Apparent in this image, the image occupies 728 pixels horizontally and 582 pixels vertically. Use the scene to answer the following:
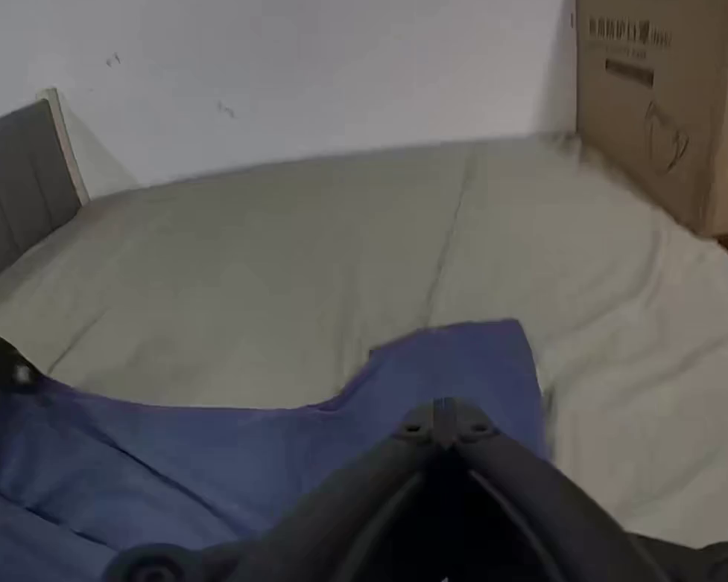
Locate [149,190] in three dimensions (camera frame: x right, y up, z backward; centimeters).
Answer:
(-62.2, 26.2, -110.3)

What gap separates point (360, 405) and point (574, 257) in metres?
0.34

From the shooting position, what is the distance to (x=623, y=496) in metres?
0.25

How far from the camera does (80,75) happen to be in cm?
99.4

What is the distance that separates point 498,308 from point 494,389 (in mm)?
136

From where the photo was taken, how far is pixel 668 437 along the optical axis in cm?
27.6

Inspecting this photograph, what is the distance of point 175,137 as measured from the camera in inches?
42.87

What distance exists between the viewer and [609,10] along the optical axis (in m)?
0.62

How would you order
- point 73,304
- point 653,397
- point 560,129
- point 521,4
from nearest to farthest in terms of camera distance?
1. point 653,397
2. point 73,304
3. point 521,4
4. point 560,129

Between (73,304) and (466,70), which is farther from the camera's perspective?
(466,70)

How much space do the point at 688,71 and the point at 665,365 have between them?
44.4 cm

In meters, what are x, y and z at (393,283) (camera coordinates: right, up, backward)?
(0.036, 0.010, -0.534)

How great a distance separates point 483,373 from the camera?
1.178 feet

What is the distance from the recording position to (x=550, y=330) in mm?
410

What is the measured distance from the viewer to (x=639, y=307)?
40.3cm

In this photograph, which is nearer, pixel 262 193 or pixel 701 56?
pixel 701 56

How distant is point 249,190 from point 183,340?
512 millimetres

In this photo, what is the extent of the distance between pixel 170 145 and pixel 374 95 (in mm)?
606

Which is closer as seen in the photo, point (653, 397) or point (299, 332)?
point (653, 397)

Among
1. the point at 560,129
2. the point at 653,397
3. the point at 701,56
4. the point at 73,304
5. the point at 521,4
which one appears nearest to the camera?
the point at 653,397

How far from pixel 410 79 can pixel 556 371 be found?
0.84 m

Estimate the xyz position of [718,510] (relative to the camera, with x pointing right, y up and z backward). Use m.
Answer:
(0.248, -0.179, -0.212)

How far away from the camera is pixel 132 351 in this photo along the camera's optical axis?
1.672ft
